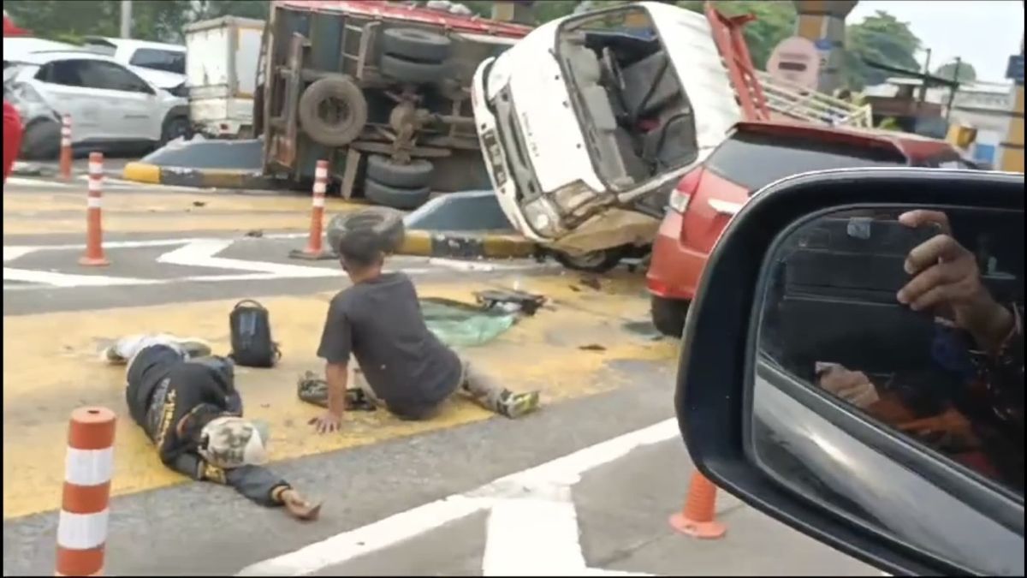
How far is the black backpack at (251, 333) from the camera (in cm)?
631.6
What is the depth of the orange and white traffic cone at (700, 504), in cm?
456.2
